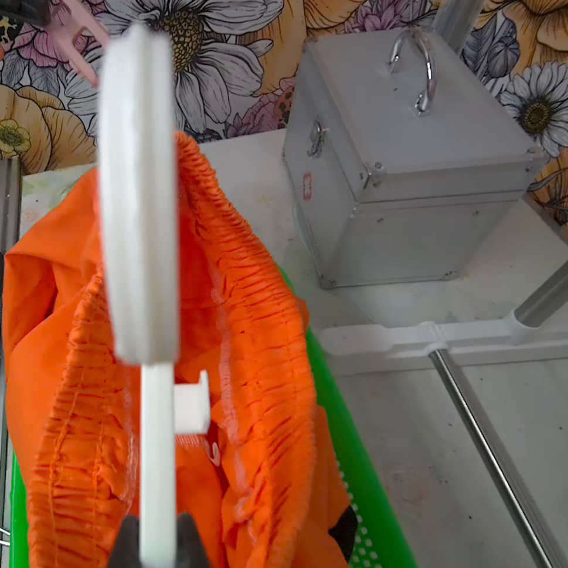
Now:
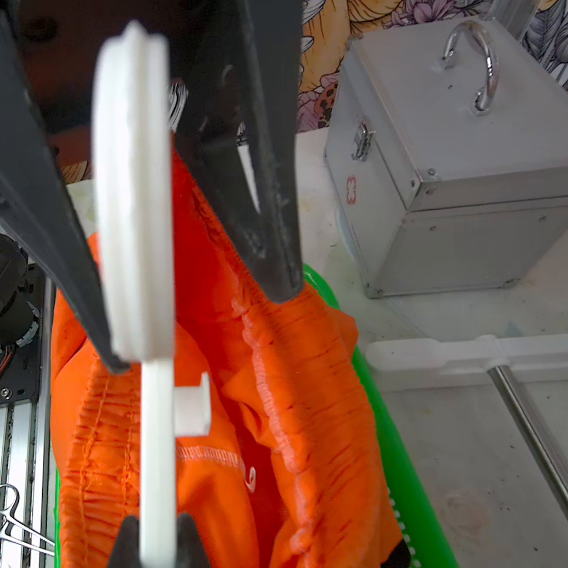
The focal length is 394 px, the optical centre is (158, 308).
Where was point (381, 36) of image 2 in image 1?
[334, 39]
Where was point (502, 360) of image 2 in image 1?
[441, 344]
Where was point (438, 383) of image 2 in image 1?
[385, 367]
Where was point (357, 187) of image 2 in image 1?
[312, 183]
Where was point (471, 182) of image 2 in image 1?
[413, 176]
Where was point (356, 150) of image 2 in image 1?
[311, 147]
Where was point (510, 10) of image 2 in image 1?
[449, 26]
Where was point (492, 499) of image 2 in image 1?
[432, 473]
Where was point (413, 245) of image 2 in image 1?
[363, 237]
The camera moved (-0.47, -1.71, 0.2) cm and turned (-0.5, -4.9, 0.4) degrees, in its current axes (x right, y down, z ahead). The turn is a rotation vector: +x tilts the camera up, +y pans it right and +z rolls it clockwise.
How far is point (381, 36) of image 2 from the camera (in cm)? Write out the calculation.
Same point in image 1: (334, 39)
Lens distortion: small, but non-square pixels can throw off triangulation
Estimated depth ~ 45.5 cm
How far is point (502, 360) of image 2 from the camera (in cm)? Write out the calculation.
Same point in image 1: (441, 344)
Lens distortion: small
With the camera's turn undone = (441, 344) rotated by (0.5, 4.9, -0.4) degrees = (496, 341)
Shift in y = 341 - 360 = -19 px
Pixels from centre = 341 - 308 = 33 px
Depth = (focal length * move down - pixels from centre * move ahead) / shift = (394 * (-1.71) - 33 * 0.2) / (-19) = (-673.74 - 6.6) / (-19) = -680.34 / (-19) = 35.8 cm
